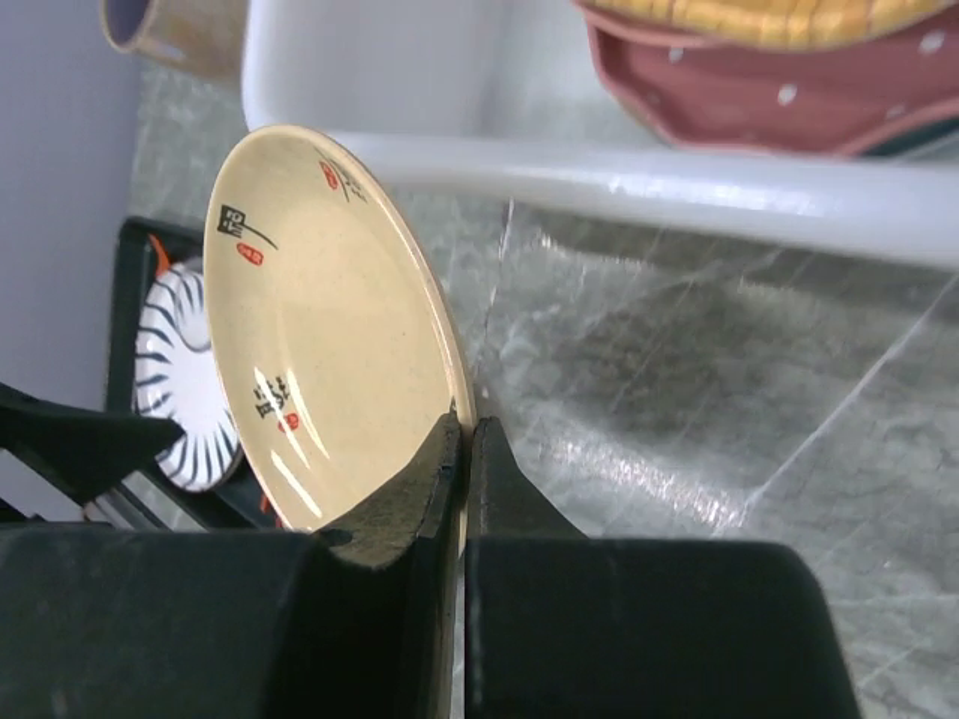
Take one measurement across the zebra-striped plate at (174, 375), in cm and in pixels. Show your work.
True span ≈ 19.9 cm
Edges: (156, 282), (201, 490)
Apparent span = √((201 − 156)² + (490 − 282)²) = 213 px
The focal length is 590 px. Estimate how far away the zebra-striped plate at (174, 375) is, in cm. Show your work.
Depth = focal length × true span ÷ apparent span = 590 × 19.9 ÷ 213 = 55.1 cm
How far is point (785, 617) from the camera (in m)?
0.031
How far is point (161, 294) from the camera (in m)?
0.549
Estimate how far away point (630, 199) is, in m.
0.154
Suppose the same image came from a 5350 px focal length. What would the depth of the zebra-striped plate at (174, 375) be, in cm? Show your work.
Depth = focal length × true span ÷ apparent span = 5350 × 19.9 ÷ 213 = 499.8 cm
